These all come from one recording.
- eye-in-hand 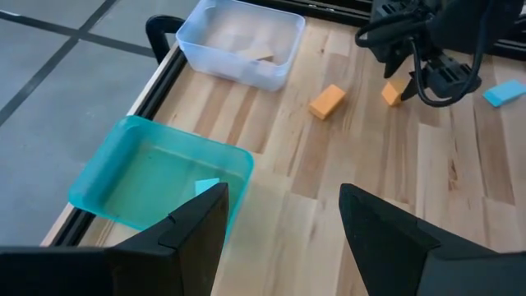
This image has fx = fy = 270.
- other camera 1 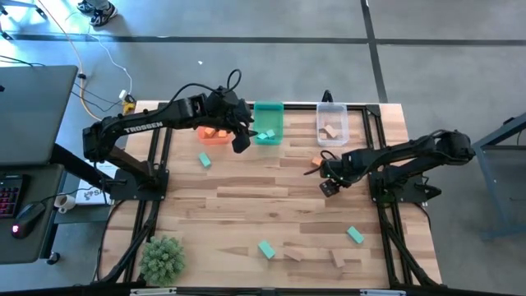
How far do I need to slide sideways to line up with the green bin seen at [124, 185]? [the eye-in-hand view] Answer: Left by 8.0in.
